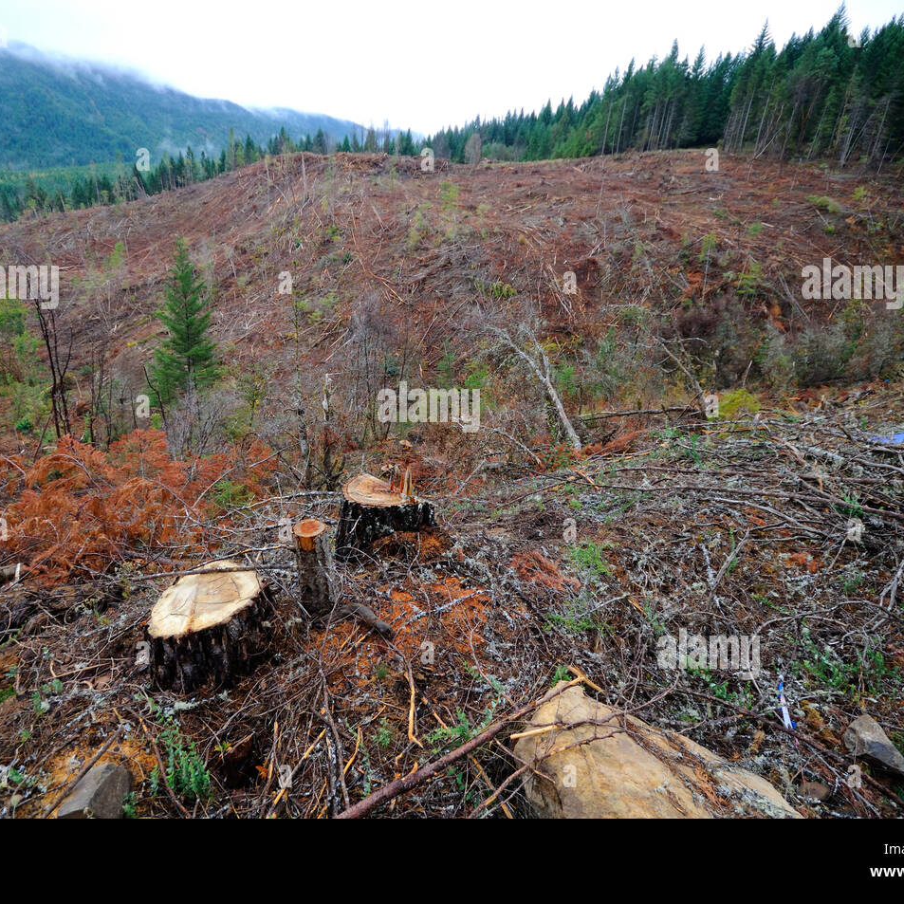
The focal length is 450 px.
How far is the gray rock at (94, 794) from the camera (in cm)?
194.6
